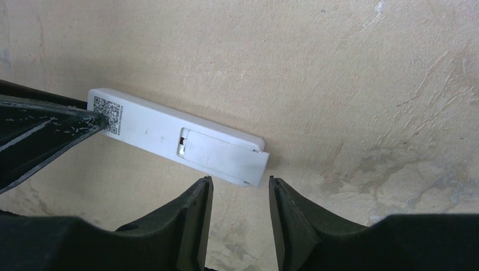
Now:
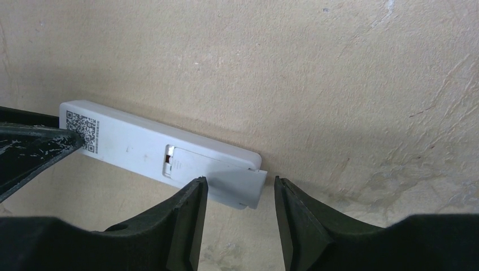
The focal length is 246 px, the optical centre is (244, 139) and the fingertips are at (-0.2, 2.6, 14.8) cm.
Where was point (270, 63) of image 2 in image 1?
[274, 57]
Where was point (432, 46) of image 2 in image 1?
[416, 43]
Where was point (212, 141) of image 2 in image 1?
[221, 127]
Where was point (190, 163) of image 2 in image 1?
[201, 144]
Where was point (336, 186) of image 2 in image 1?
[331, 168]
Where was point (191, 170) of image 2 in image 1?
[202, 150]
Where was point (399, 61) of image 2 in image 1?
[387, 56]
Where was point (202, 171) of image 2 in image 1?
[211, 152]
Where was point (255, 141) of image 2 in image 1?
[259, 127]
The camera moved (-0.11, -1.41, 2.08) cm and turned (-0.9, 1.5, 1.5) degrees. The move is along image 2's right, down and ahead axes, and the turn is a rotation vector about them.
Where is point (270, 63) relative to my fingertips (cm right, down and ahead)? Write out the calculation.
In image 1: (274, 57)
Lens distortion: small
Without the rotation = (274, 57) rotated by (0.9, -1.5, -1.5) degrees = (265, 52)
Shift in y = 52 - 63 = -11 px
Pixels from centre = 52 - 139 = -87 px
Depth = (focal length * move down - pixels from centre * move ahead) / shift = (246 * (-1.41) - (-87) * 2.08) / (-11) = (-346.86 - (-180.96)) / (-11) = -165.9 / (-11) = 15.1 cm
Right of the camera = (x - centre x) * depth / focal length = (270 - 244) * 15.1 / 246 = 1.6 cm
Down from the camera = (y - centre y) * depth / focal length = (63 - 139) * 15.1 / 246 = -4.7 cm
Offset = (right, down, depth) - fingertips = (1.6, -4.7, 15.1) - (-0.2, 2.6, 14.8) = (1.8, -7.3, 0.3) cm
Would closing now pinch that exact spot? no
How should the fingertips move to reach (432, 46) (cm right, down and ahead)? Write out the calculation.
In image 1: (416, 43)
Lens distortion: small
Without the rotation = (416, 43) rotated by (0.9, -1.5, -1.5) degrees = (405, 36)
Shift in x = 405 - 432 = -27 px
Pixels from centre = 405 - 244 = 161 px
Depth = (focal length * move right - pixels from centre * move ahead) / shift = (246 * (-0.11) - 161 * 2.08) / (-27) = (-27.06 - 334.88) / (-27) = -361.94 / (-27) = 13.4 cm
Right of the camera ~ 10.4 cm
Down from the camera ~ -5.1 cm
Offset = (right, down, depth) - fingertips = (10.4, -5.1, 13.4) - (-0.2, 2.6, 14.8) = (10.6, -7.7, -1.4) cm
Would closing now pinch that exact spot? no
